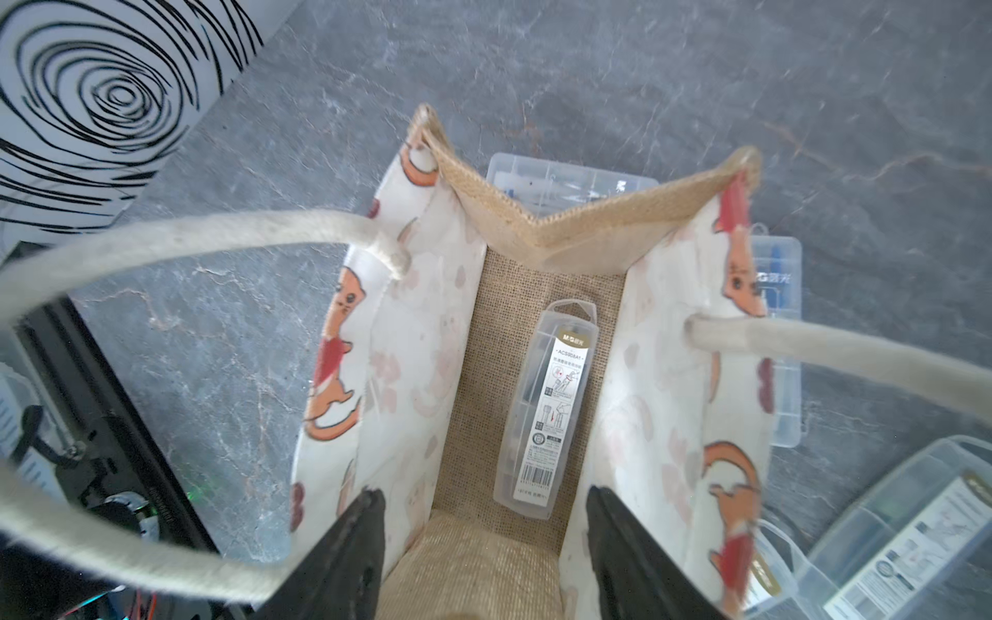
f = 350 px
Looking down the gripper's axis, the fingertips are behind the canvas bag at (536,230) by 6.5 centimeters.
The off-center distance of the canvas bag at (536,230) from the gripper centerline is 1.7 centimeters to the right.
Looking through the wrist camera, the vertical separation between the gripper's forward line and the canvas bag at (536,230) is 5.4 centimeters up.
